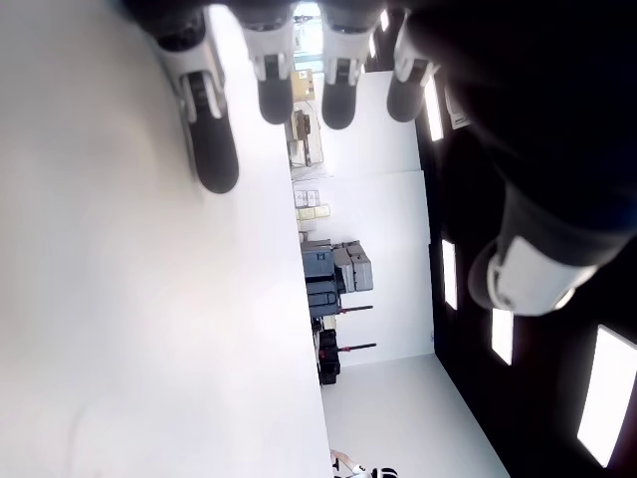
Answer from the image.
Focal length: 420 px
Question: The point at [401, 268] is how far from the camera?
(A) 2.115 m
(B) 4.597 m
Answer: B

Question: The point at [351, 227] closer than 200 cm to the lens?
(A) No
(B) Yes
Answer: A

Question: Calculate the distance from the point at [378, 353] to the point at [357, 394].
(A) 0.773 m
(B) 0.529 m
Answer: A

